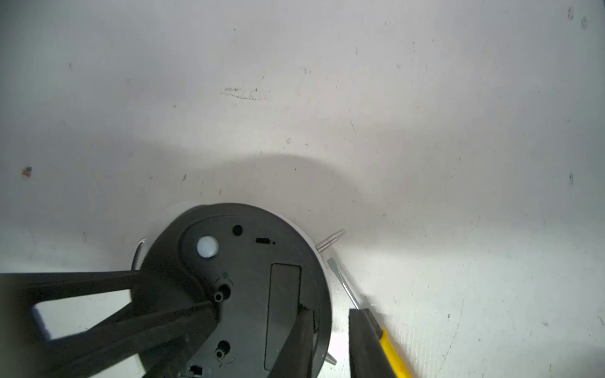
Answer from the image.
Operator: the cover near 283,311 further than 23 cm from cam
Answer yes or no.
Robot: no
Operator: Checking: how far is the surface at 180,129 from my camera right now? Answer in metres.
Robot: Its depth is about 0.187 m.
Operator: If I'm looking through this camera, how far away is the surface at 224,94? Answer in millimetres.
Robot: It's 187 mm away.
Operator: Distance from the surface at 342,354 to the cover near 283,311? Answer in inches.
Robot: It comes to 2.2 in.
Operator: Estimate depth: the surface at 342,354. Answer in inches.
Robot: About 2.6 in from the camera.
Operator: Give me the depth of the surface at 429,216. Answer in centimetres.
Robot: It's 17.1 cm away.
